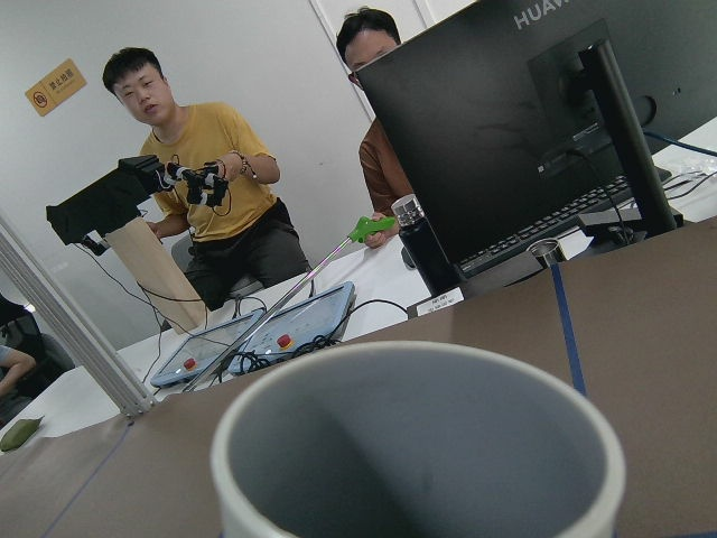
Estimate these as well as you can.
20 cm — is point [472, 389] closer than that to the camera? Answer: Yes.
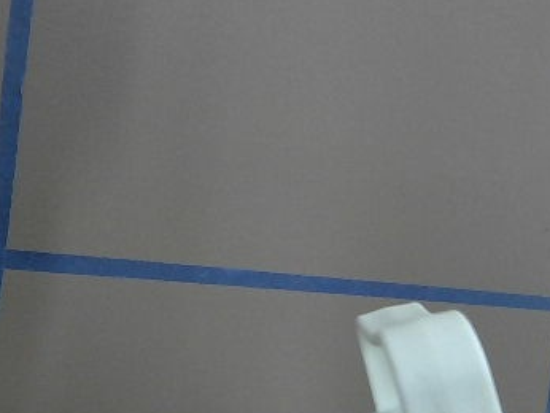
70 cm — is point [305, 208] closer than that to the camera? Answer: Yes.
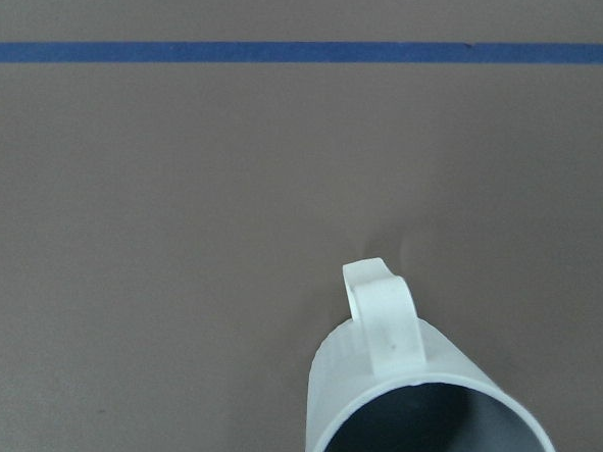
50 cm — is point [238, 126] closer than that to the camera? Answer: Yes.
